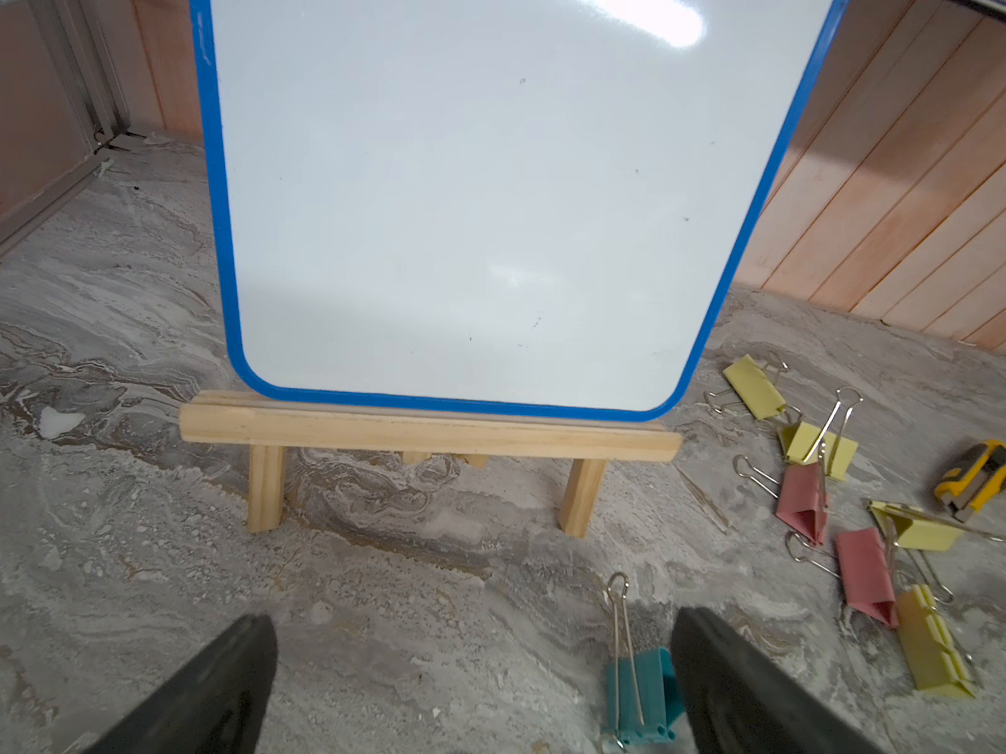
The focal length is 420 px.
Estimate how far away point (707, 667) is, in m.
0.073
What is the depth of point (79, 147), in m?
0.400
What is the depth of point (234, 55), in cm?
12.8
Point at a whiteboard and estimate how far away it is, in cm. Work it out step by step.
Location: (491, 176)
Opposite edges: (212, 210), (759, 210)
Apparent span = 759 - 212 = 547 px
True span ≈ 20.7 cm
Distance from the camera = focal length × true span / apparent span = 420 × 20.7 / 547 = 15.9 cm
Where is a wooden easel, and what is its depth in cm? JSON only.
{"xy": [260, 422], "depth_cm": 17.0}
